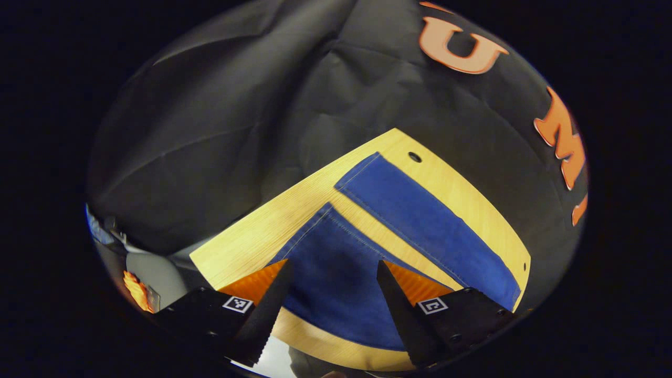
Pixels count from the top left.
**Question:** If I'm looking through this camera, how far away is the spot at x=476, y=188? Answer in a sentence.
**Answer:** The spot at x=476, y=188 has a depth from the camera of 600 millimeters.

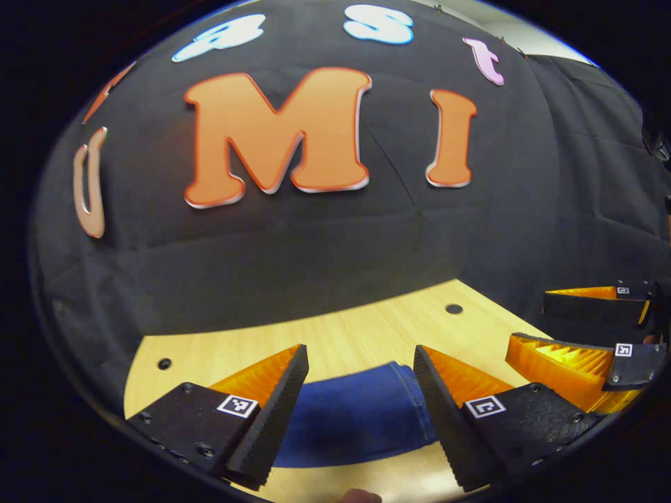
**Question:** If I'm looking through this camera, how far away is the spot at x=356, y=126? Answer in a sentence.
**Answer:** The spot at x=356, y=126 has a depth from the camera of 378 millimeters.

